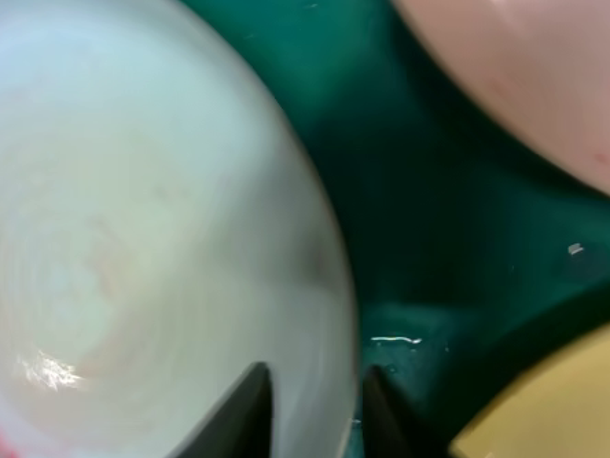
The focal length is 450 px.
Along the viewing direction, how far away is the spot at pixel (377,439)?
=> The distance between the lens and the spot at pixel (377,439) is 7.0 cm.
What's the z-distance of the spot at pixel (454,165) from the camera?
=> Along the camera's viewing axis, the spot at pixel (454,165) is 10.5 cm out.
Estimate the distance from the camera to the spot at pixel (220,264).
=> The spot at pixel (220,264) is at a depth of 11.4 cm.
